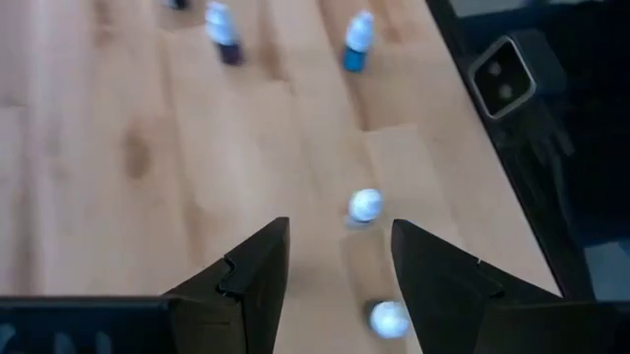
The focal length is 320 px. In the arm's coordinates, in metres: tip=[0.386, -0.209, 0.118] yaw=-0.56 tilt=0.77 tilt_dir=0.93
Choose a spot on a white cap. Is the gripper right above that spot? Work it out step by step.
White cap: pixel (359, 33)
Spot straight below the gripper: (322, 275)
Error right in the image ≈ 0.022 m
Error up in the image ≈ 0.151 m
Image right, in the arm's axes = (cos(yaw), sin(yaw)) = (cos(-0.56), sin(-0.56)) = (0.847, -0.531)
Image up, in the arm's axes = (-sin(yaw), cos(yaw)) = (0.531, 0.847)
Move = error right · image right + error up · image up = 0.022 · (0.847, -0.531) + 0.151 · (0.531, 0.847) = (0.099, 0.116) m
Goal = tip + move = (0.386, -0.209) + (0.099, 0.116) = (0.485, -0.093) m
Length of the move = √(0.099² + 0.116²) = 0.153 m
Lined up (within 0.02 m)? 0.153 ≥ 0.02, so no
